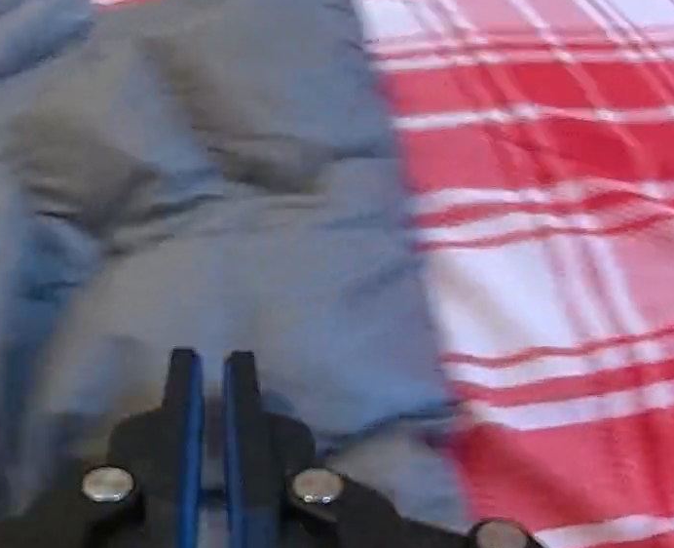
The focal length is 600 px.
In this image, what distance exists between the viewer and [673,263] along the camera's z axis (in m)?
0.178

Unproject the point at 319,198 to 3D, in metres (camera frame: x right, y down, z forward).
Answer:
(-0.005, -0.021, 0.169)

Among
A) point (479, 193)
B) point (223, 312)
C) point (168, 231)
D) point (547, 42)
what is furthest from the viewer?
point (547, 42)

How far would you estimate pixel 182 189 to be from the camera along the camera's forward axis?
6.73 inches

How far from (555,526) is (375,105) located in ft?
0.450

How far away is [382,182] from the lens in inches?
6.87

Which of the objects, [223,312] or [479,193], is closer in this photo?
[223,312]

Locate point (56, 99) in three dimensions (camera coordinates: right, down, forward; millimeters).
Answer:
(-97, -61, 187)

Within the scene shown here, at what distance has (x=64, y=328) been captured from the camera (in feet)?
0.501

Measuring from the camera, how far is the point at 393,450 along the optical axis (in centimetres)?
12.5

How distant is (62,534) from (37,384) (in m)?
0.089

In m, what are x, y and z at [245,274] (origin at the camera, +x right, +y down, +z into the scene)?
(-0.023, 0.000, 0.151)

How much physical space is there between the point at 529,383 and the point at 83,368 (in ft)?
0.397

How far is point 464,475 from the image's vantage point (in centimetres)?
15.2

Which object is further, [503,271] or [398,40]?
[398,40]

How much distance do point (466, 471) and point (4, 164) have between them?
0.181 metres

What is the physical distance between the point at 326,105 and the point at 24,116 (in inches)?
4.37

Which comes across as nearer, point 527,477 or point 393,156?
point 527,477

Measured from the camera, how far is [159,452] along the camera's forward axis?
8.7 centimetres

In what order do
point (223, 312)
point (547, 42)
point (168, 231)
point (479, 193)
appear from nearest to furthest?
point (223, 312) < point (168, 231) < point (479, 193) < point (547, 42)

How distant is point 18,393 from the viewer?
0.454 ft

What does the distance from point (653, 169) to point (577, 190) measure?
3.7cm

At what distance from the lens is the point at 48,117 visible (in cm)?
18.5
